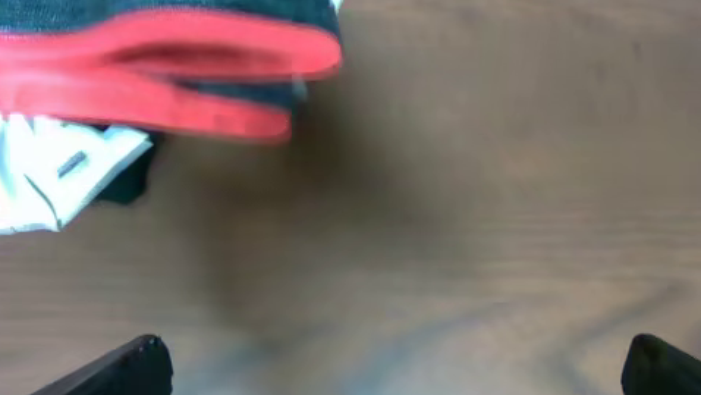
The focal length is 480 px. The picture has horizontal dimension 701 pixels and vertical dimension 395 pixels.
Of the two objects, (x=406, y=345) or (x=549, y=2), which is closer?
(x=406, y=345)

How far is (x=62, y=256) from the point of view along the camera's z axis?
25.1cm

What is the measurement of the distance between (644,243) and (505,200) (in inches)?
3.62

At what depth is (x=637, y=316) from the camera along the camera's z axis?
0.265 metres

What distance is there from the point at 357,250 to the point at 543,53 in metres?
0.182

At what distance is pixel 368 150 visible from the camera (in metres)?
0.279

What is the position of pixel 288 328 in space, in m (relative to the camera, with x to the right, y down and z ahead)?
(-0.032, 0.067, 0.250)

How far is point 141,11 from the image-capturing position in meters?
0.155

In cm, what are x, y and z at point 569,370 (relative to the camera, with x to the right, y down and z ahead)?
(12.2, 9.6, 25.5)

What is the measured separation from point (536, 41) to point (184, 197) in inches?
9.51

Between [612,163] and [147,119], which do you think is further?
[612,163]

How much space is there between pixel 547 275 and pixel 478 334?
5.4 cm

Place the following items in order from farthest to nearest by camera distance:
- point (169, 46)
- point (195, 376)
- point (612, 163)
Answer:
point (612, 163) > point (195, 376) > point (169, 46)

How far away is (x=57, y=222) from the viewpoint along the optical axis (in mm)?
219

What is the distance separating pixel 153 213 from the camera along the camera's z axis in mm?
260

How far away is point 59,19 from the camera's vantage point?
16.0 cm

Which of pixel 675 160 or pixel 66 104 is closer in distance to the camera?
pixel 66 104

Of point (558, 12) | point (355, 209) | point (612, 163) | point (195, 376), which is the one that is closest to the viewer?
point (195, 376)

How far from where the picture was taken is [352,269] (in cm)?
26.0

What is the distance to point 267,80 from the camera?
0.718 feet

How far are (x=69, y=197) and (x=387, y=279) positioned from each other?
156 mm

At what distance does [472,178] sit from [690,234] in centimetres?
14.5

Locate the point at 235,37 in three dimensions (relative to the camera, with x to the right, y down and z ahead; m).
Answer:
(-0.040, -0.056, 0.169)
